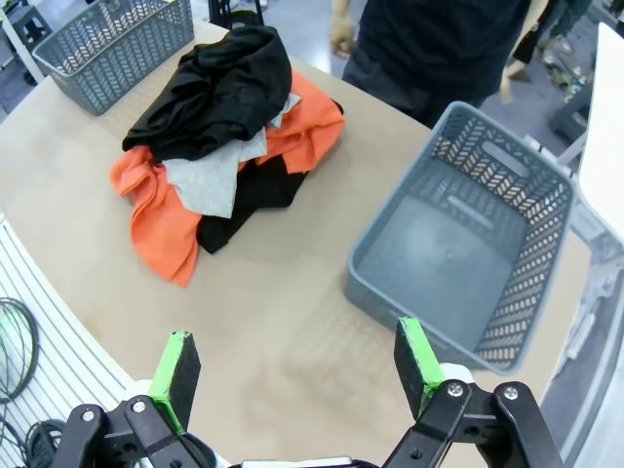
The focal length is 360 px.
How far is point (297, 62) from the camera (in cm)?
62.6
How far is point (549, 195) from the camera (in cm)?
45.0
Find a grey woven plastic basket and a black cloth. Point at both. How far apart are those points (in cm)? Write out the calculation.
Grey woven plastic basket: pixel (109, 48), depth ≈ 48.1 cm
Black cloth: pixel (267, 185), depth ≈ 48.5 cm
Difference in the image plane ≈ 38.9 cm
Depth difference = 48.5 − 48.1 = 0.4 cm
Straight-line distance = √(difference in the image plane² + depth difference²) = √(38.9² + 0.4²) = 38.9 cm
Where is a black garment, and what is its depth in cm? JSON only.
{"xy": [228, 87], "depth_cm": 40.6}
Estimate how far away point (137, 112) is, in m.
0.572
